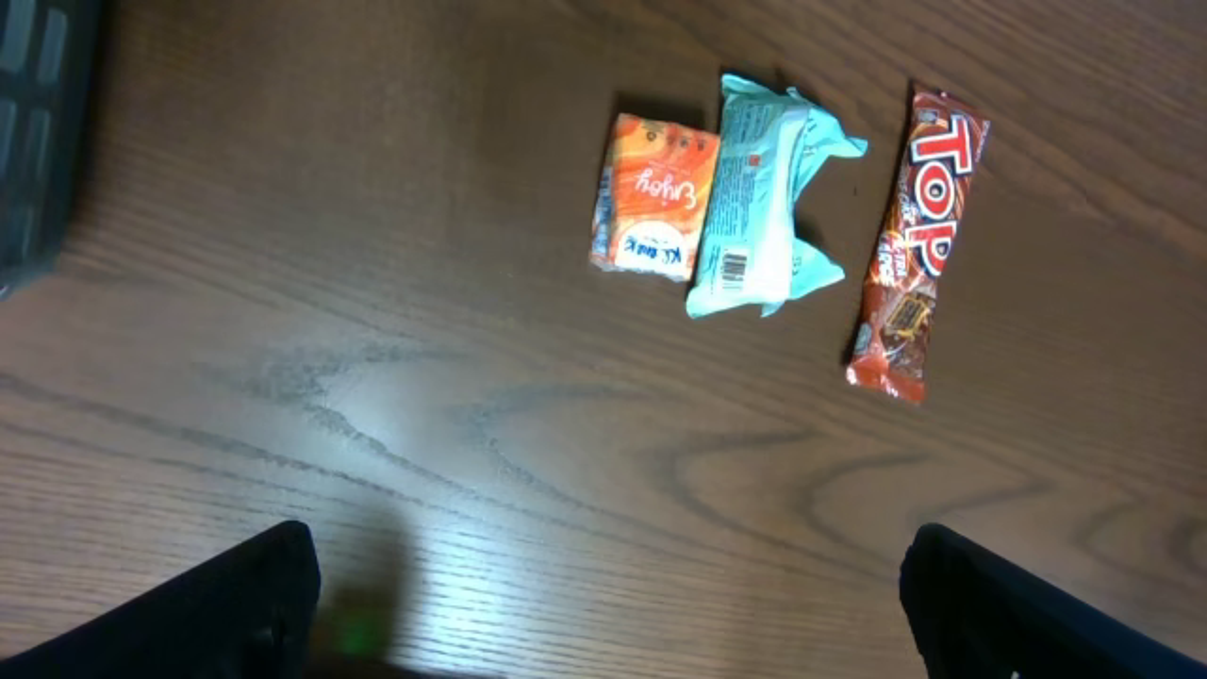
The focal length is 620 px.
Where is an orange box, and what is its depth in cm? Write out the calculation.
Position in the image: (661, 166)
Edge pixels: (638, 269), (668, 123)
Span in the image = sqrt((668 - 638)^2 + (269 - 123)^2) = 149 px
True span ≈ 7.3 cm
Depth = focal length * true span / span in the image = 620 * 7.3 / 149 = 30.4 cm
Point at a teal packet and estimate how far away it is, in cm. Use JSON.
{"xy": [760, 266], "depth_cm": 31.4}
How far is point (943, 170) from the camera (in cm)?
34.4
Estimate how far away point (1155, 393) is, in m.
0.43
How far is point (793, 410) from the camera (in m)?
0.37
